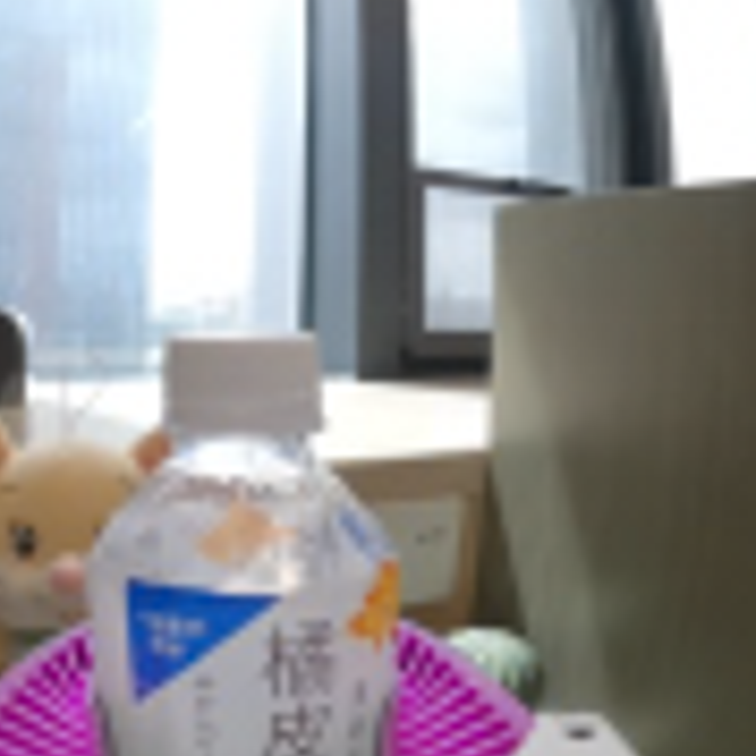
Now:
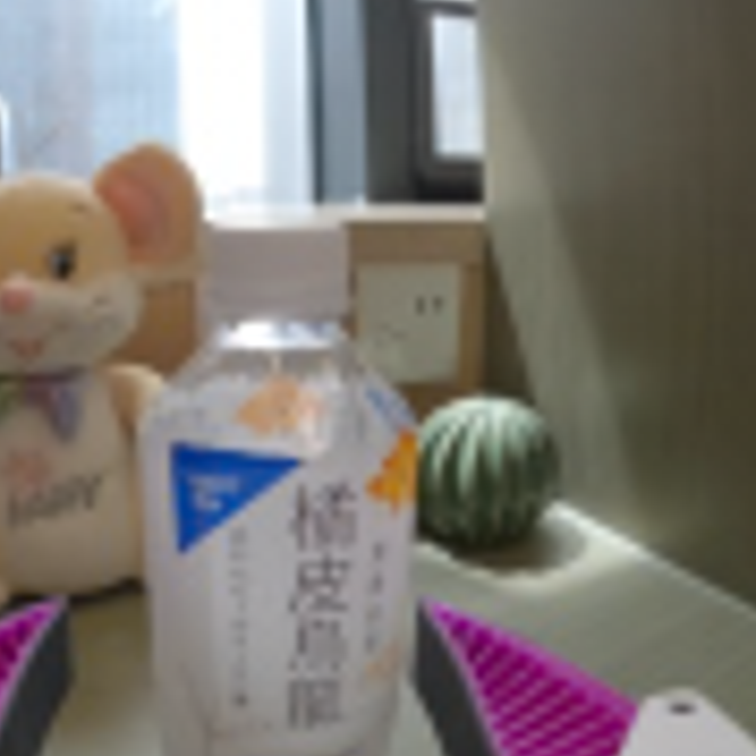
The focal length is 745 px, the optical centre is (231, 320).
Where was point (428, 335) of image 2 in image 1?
[427, 563]
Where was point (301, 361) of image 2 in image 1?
moved
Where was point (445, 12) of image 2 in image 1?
[439, 182]
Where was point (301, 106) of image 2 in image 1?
[293, 270]
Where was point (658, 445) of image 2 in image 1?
[638, 672]
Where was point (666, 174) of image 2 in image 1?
[670, 442]
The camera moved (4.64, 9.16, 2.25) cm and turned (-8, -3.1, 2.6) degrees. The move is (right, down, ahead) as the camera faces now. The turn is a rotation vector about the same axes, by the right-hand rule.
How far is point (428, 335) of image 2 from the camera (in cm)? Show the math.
Match in image 1: (427, 563)
Lens distortion: too large to triangulate
Depth ≈ 54.5 cm
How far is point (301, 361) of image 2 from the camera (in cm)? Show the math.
Match in image 1: it moved, so can't triangulate
Depth ≈ 15.6 cm
